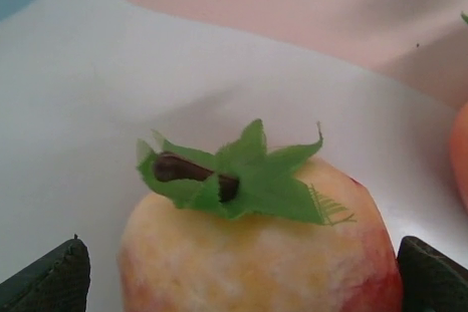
Prompt: Taking min over x of the image's centre point and the pastel plate at x=67, y=92, which would be picked, the centre or the object?
Response: The object

Prompt: With the camera turning leftward, would whatever is at the centre of the current view leave the shot later or earlier than the pastel plate at x=67, y=92?
Response: Earlier

